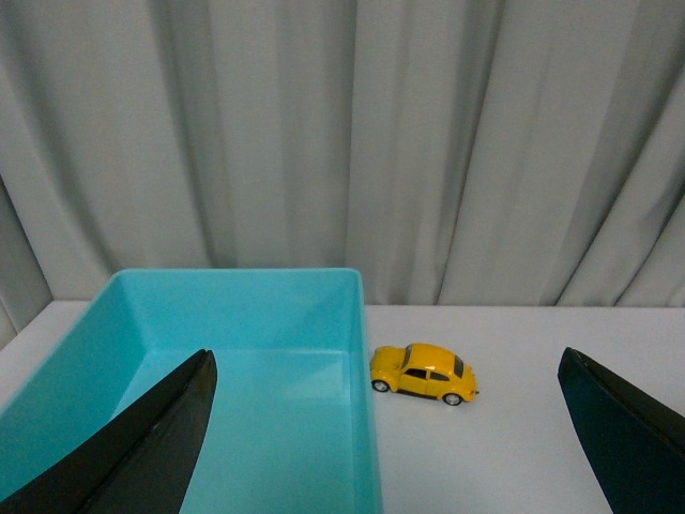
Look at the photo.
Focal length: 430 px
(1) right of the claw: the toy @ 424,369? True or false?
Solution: True
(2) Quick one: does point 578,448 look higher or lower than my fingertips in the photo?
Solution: Lower
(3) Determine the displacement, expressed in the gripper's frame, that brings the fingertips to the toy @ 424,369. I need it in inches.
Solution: Right: 3 in, down: 9 in and forward: 9 in
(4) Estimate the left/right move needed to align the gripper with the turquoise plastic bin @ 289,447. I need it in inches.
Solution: Left: 2 in
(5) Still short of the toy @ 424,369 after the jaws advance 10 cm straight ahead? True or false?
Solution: True
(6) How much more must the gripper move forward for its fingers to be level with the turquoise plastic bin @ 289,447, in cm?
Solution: About 16 cm
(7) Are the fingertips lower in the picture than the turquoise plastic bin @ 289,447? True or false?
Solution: False
